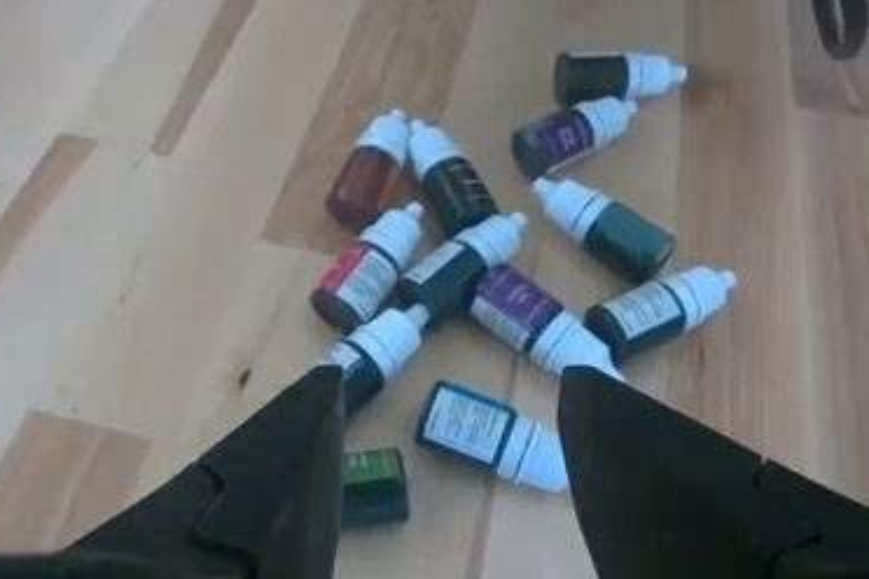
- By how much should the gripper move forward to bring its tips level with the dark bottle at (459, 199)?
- 14 centimeters
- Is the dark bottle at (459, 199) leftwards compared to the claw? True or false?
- False
